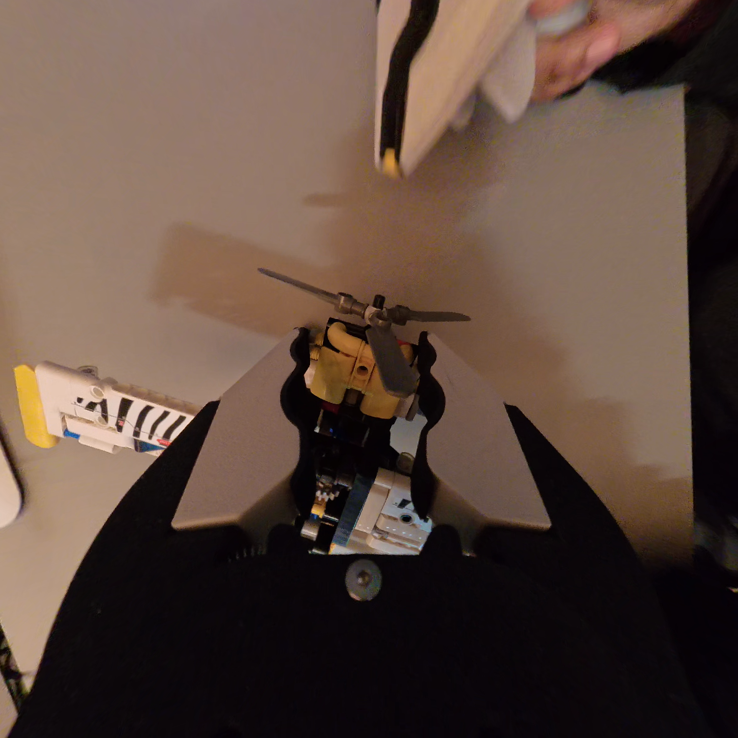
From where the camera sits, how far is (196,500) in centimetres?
6.6

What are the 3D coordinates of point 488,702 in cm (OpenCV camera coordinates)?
(1.5, 4.2, 3.9)

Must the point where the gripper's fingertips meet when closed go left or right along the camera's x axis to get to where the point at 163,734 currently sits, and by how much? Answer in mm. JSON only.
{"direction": "left", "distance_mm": 24}

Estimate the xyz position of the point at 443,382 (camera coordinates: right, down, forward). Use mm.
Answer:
(25, 5, 102)

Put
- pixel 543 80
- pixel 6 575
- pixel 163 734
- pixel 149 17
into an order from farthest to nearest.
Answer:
pixel 6 575, pixel 149 17, pixel 543 80, pixel 163 734

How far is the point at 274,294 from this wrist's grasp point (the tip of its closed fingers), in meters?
0.103

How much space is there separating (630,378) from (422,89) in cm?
23.0

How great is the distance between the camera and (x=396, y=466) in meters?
0.143

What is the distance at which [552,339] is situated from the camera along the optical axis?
8.67 inches

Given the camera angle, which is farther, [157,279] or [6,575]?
[6,575]

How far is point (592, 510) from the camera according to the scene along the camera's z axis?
65 millimetres

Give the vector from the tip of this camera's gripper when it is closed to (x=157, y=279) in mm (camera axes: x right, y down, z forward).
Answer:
(-150, -49, 68)

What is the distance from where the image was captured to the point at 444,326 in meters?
0.221

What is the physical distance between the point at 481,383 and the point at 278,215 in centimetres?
18.4

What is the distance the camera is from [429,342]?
124 mm

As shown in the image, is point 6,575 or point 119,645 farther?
point 6,575

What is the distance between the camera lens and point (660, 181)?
202 millimetres

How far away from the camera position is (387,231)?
21.2 cm

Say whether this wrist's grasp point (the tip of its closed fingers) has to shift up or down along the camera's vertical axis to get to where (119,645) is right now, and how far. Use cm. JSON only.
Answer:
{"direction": "down", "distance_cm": 5.4}

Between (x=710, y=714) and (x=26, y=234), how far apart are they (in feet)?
1.791

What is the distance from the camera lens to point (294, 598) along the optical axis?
4.8cm

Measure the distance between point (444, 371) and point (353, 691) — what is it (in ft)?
0.277

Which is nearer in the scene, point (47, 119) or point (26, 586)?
point (47, 119)

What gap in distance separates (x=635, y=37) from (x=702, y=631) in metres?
0.371

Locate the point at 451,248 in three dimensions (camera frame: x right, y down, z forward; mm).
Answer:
(56, -82, 213)

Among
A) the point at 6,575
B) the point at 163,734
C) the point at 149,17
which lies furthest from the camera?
the point at 6,575

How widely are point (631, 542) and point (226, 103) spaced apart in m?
0.431
